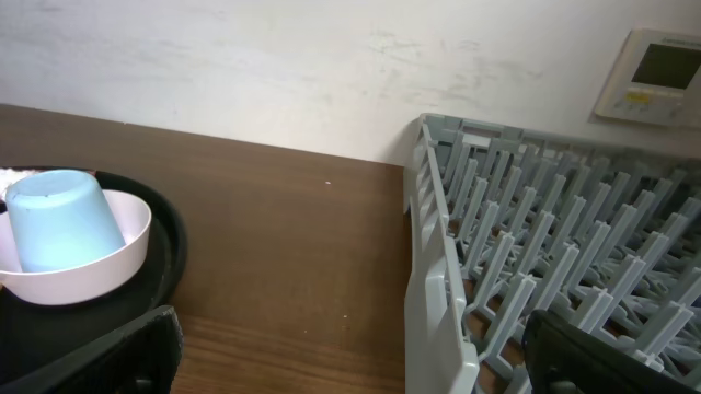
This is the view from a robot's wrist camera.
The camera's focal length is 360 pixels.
How far are the fingers' ends from the blue cup located at (67, 233) (centimetres)?
The blue cup located at (67, 233) lies roughly 26.3 cm from the fingertips.
am i left of the white bowl located at (67, 286)
(Y/N)
N
Tell me whether the jaws would still fall short of the white bowl located at (67, 286) once pushed 20 cm along their axis. (Y/N)
N
